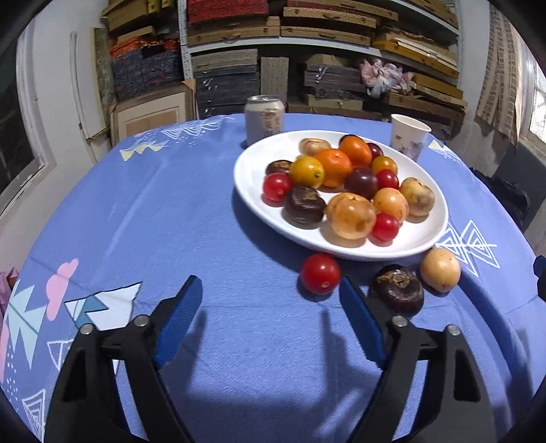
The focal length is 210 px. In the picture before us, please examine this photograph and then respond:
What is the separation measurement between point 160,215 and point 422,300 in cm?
27.1

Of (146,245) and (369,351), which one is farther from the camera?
(146,245)

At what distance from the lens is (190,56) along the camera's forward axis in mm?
875

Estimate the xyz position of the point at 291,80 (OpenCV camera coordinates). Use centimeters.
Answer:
(13.9, -92.2, 110.9)

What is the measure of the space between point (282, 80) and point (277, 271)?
124.4 centimetres

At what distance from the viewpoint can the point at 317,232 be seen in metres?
0.19

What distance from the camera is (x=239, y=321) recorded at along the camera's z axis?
0.450 feet

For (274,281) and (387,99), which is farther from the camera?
(387,99)

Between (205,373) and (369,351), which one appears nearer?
(369,351)

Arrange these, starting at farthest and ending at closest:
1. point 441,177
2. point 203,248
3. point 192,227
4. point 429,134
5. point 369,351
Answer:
point 429,134, point 441,177, point 192,227, point 203,248, point 369,351

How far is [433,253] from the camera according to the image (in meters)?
0.14

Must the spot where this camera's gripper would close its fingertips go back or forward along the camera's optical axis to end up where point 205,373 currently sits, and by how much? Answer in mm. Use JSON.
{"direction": "back", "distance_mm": 22}

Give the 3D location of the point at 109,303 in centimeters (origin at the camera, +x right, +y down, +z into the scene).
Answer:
(-14.6, 7.2, 14.0)

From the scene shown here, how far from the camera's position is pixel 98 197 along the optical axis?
10.23 inches

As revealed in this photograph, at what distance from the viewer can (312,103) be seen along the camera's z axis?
108.4 centimetres

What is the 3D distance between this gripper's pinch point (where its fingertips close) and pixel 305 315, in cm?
4.1

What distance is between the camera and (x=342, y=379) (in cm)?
10.2

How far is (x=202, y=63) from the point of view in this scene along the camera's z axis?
36.60 inches

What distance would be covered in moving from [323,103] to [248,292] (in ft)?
4.10

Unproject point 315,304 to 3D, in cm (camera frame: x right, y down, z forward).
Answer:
(3.4, 5.9, 14.5)

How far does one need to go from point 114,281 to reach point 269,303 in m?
0.15

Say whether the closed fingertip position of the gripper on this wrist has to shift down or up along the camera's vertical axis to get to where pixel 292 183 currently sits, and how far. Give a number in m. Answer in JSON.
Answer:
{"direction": "up", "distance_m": 0.076}

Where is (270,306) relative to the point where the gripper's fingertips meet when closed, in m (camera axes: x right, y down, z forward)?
(0.001, 0.026, 0.015)

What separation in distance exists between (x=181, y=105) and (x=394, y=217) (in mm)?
1244

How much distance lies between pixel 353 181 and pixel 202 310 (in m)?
0.18

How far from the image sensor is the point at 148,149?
376 millimetres

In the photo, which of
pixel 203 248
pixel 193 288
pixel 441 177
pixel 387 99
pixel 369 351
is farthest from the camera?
pixel 387 99
